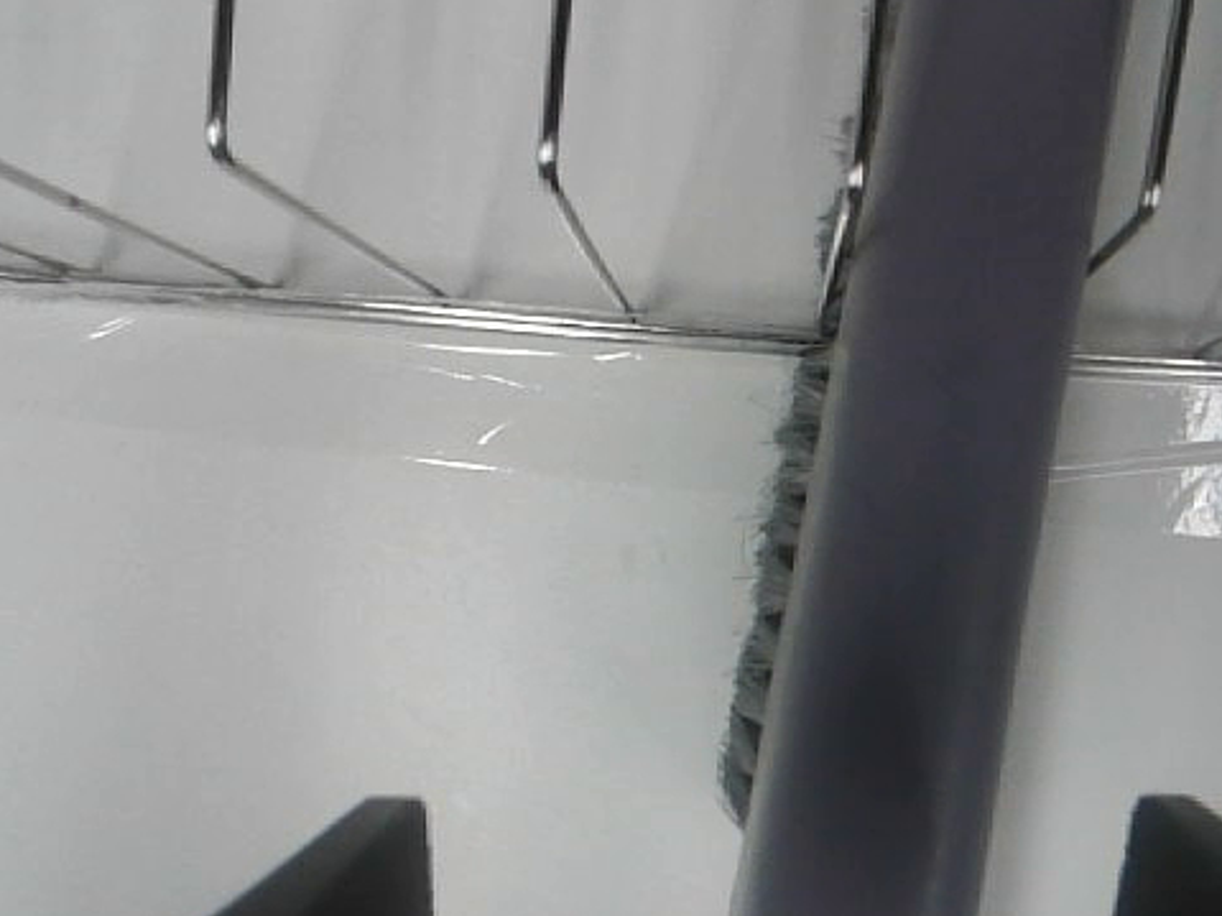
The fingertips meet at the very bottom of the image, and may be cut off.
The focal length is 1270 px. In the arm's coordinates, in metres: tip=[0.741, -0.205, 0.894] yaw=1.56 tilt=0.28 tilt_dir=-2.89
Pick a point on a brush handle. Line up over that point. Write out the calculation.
Brush handle: pixel (991, 93)
Going straight down, the gripper lands at: (808, 639)
Offset right in the image ≈ 0.024 m
Offset up in the image ≈ 0.086 m
Image right, in the arm's axes = (cos(yaw), sin(yaw)) = (cos(1.56), sin(1.56)) = (0.011, 1.000)
Image up, in the arm's axes = (-sin(yaw), cos(yaw)) = (-1.000, 0.011)
Move = offset right × image right + offset up × image up = 0.024 × (0.011, 1.000) + 0.086 × (-1.000, 0.011) = (-0.086, 0.025) m
Target = tip + move = (0.741, -0.205) + (-0.086, 0.025) = (0.655, -0.180) m
Length of the move = √((-0.086)² + 0.025²) = 0.090 m
Lined up already (within 0.02 m)? 0.090 ≥ 0.02, so no
